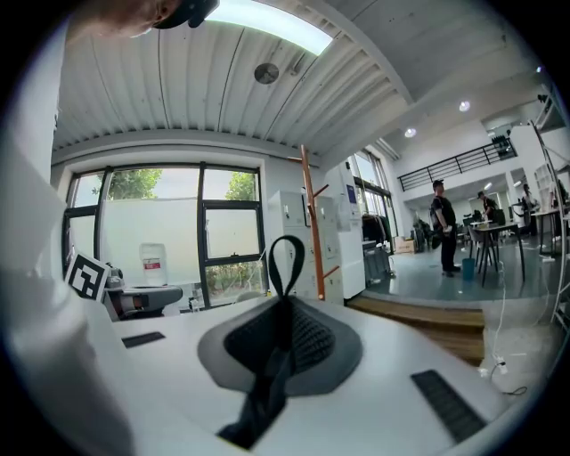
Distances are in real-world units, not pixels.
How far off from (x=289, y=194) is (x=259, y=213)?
69.8cm

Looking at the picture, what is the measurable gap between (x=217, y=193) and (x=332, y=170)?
241.7 cm

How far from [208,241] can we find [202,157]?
1253 mm

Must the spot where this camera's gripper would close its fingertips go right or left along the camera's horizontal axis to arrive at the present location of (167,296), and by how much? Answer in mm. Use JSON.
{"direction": "left", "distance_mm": 199}

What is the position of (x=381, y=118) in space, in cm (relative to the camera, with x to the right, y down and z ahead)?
(130.0, -152.9, 128.9)

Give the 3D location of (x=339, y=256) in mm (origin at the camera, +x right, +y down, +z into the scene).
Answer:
(769, 400, 1852)

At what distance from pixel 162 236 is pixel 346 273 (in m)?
2.62

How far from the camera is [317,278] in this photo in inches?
23.45

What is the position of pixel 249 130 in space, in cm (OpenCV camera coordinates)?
(-54.6, -146.7, 169.0)

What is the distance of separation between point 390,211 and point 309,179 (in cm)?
610.2

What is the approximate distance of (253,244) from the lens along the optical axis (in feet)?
6.63

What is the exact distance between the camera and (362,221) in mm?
3095

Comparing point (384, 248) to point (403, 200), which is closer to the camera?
point (384, 248)

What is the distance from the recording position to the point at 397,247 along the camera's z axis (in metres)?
4.22

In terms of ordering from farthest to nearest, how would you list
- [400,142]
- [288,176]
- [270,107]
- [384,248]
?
1. [400,142]
2. [384,248]
3. [288,176]
4. [270,107]

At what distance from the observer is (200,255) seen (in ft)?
5.26

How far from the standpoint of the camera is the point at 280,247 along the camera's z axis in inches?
61.52

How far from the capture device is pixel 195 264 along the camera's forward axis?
5.258ft

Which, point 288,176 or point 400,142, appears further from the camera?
point 400,142

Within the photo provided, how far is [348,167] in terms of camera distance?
313.1 centimetres

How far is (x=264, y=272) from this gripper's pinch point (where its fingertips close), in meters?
2.07

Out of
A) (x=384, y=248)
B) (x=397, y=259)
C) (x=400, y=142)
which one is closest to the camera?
(x=384, y=248)

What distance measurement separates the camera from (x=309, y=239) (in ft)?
5.39

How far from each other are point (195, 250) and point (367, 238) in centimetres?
341.5

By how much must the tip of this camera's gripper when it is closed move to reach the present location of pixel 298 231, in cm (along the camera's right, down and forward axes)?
(15.1, -3.2, 148.1)

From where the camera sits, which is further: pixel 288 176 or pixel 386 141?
pixel 386 141

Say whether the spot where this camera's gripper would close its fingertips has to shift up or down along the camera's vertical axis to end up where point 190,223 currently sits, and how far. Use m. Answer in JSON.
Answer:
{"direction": "up", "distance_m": 0.141}
